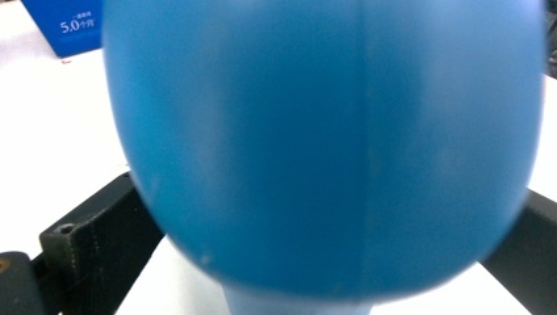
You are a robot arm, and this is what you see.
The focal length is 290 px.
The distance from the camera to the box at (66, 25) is 30.0 centimeters.
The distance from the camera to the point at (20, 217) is 18.6 centimeters.
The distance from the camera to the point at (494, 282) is 15.9 centimeters.
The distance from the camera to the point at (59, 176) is 20.8 centimeters.
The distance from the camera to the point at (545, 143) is 22.8 centimeters.
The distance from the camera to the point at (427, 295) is 15.4 centimeters.
